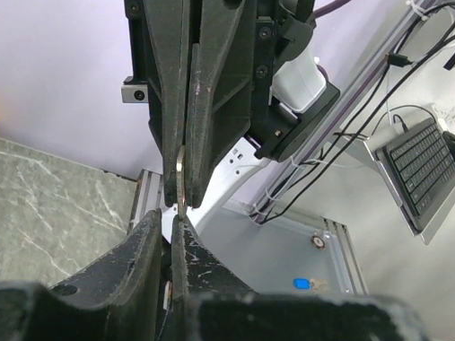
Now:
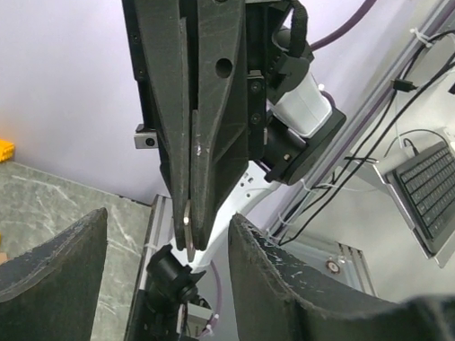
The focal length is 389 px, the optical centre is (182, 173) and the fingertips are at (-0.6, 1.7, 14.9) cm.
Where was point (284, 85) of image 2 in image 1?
[286, 53]
